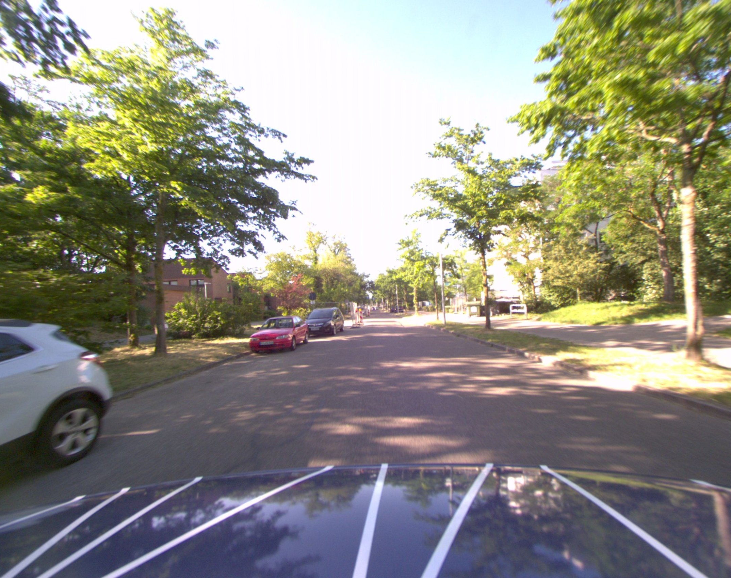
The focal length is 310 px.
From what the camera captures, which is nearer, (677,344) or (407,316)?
(677,344)

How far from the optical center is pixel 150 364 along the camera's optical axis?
32.5 ft

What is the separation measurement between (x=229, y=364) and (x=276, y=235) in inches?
196

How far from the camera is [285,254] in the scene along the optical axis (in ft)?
145

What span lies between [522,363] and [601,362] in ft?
6.18

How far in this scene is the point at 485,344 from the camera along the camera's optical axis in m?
11.6

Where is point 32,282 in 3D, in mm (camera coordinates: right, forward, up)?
(-9762, 9845, 154)

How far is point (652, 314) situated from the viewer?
14021 millimetres

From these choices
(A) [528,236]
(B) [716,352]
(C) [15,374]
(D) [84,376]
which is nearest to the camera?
(C) [15,374]

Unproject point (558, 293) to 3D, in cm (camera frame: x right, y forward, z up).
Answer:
(1604, 2468, -36)

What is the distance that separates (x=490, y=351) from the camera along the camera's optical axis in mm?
10691

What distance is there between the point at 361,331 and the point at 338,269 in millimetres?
25939

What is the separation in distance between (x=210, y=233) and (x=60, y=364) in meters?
10.4

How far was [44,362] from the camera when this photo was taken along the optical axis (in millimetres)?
3587

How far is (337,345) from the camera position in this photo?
13930 mm

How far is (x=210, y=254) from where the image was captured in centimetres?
1615

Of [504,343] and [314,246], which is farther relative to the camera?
[314,246]

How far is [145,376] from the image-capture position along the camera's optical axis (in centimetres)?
843

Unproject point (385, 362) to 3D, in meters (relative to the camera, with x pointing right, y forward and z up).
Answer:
(0.64, 9.24, -2.23)

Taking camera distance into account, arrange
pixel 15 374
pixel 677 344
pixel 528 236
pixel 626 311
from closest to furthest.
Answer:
pixel 15 374 → pixel 677 344 → pixel 626 311 → pixel 528 236

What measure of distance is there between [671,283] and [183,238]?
75.5 ft

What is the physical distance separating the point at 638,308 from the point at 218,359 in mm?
19861

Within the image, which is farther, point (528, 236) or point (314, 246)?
point (314, 246)
